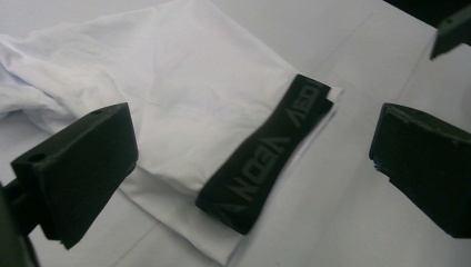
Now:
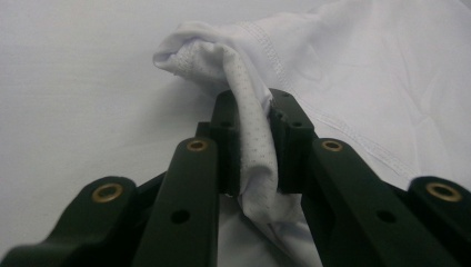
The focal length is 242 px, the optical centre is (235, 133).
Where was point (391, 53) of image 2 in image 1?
[162, 39]
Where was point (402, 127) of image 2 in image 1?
[152, 76]
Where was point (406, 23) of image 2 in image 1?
[183, 21]
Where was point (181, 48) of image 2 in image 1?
out of view
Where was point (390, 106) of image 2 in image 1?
[147, 66]
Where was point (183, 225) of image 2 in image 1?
on the gripper
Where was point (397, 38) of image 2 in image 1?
[171, 30]
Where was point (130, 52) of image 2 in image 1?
out of view
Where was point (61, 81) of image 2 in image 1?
out of view
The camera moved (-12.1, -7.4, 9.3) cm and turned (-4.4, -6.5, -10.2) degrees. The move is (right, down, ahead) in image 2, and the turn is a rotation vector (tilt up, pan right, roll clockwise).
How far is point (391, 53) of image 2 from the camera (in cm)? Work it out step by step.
Same point in image 1: (162, 39)
Lens distortion: small
Corrected for the turn = (162, 39) rotated by (4.4, 6.5, 10.2) degrees = (208, 10)
Shift in x = 208 - 391 = -183 px
Pixels from centre = 208 - 235 = -27 px
Depth = (focal length * move right - pixels from centre * move ahead) / shift = (242 * (-12.1) - (-27) * 9.3) / (-183) = (-2928.2 - (-251.1)) / (-183) = -2677.1 / (-183) = 14.6 cm
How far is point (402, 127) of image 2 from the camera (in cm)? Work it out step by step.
Same point in image 1: (152, 76)
Lens distortion: small
Corrected for the turn = (152, 76) rotated by (4.4, 6.5, 10.2) degrees = (193, 47)
Shift in x = 193 - 402 = -209 px
Pixels from centre = 193 - 235 = -42 px
Depth = (focal length * move right - pixels from centre * move ahead) / shift = (242 * (-12.1) - (-42) * 9.3) / (-209) = (-2928.2 - (-390.6)) / (-209) = -2537.6 / (-209) = 12.1 cm
